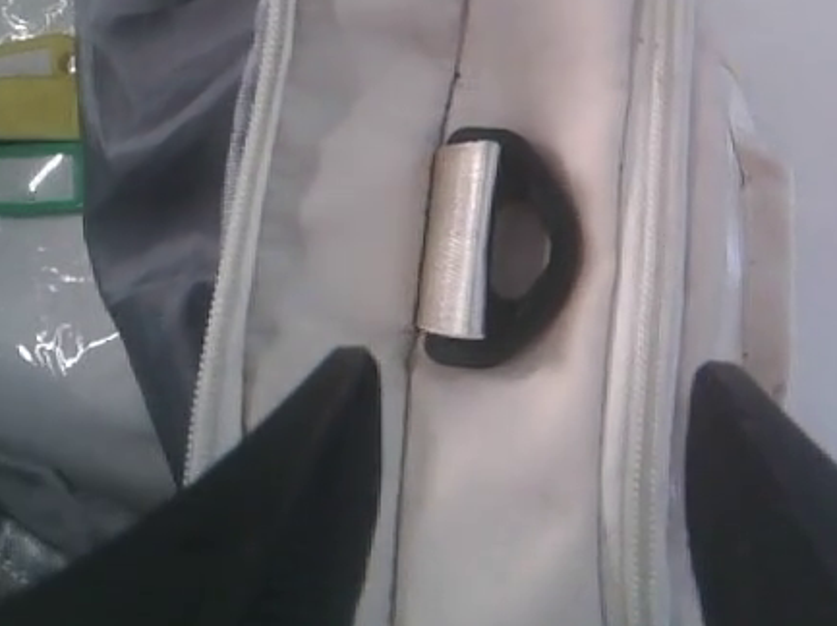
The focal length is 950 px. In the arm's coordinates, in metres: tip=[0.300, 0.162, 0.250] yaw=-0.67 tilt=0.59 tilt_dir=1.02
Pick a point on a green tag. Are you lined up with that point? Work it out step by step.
Green tag: at (31, 178)
Where the gripper would land: (550, 417)
Gap right in the picture ~ -0.175 m
Gap up in the picture ~ 0.071 m
Picture right, in the arm's axes = (cos(yaw), sin(yaw)) = (cos(-0.67), sin(-0.67)) = (0.784, -0.621)
Picture up, in the arm's axes = (-sin(yaw), cos(yaw)) = (0.621, 0.784)
Move = gap right * picture right + gap up * picture up = -0.175 * (0.784, -0.621) + 0.071 * (0.621, 0.784) = (-0.093, 0.164) m
Target = tip + move = (0.300, 0.162) + (-0.093, 0.164) = (0.207, 0.326) m
Length of the move = sqrt((-0.093)**2 + 0.164**2) = 0.189 m
Lined up (within 0.02 m)? 0.189 >= 0.02, so no
